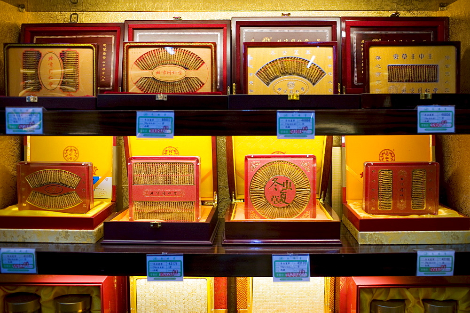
camera to the dark red box at 278,34 distance pls
(in centimetres) Format: JSON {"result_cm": 147}
Give me the range from the camera to the gold circular medallion. (in centimetres) Format: JSON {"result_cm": 130}
what is distance of the red lacquered gift box at 55,187 to the camera
(in centimetres) Format: JSON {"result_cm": 133}
Is the box lid at 275,148 further away from the camera than the price tag holder at 155,124? Format: JSON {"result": true}
Straight-line distance, the gold circular medallion at 279,190 to the box lid at 275,148, in centimetres? Format: JSON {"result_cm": 22}
